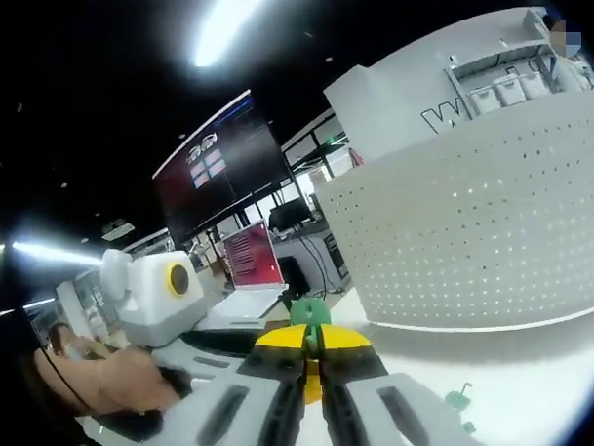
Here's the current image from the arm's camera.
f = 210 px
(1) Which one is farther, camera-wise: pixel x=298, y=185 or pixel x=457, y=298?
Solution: pixel x=298, y=185
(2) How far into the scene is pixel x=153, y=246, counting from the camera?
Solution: 507.6 cm
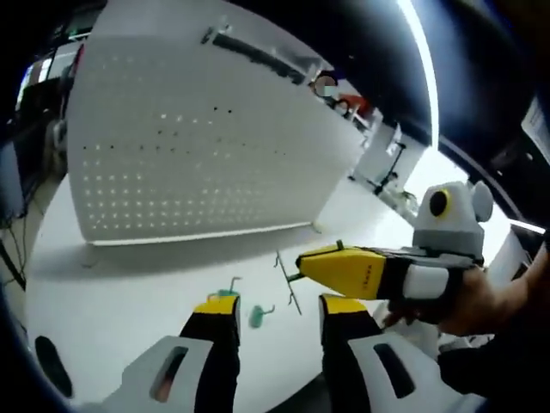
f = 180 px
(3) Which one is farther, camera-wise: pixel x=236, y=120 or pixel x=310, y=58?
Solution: pixel x=310, y=58
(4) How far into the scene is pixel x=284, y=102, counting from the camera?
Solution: 30.0 cm
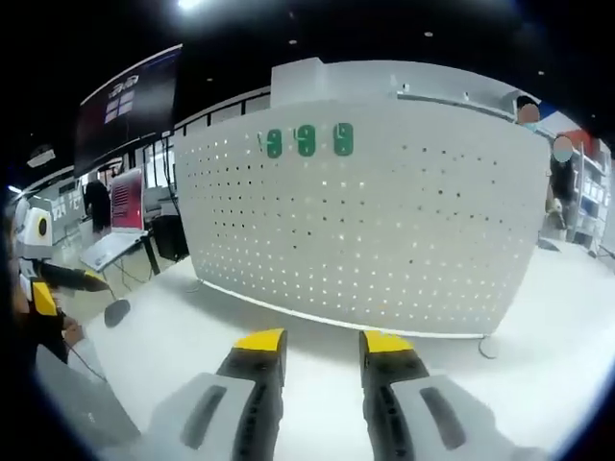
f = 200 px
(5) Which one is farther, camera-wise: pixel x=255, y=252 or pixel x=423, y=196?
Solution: pixel x=255, y=252
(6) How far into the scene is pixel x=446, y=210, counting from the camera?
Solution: 22.8 cm
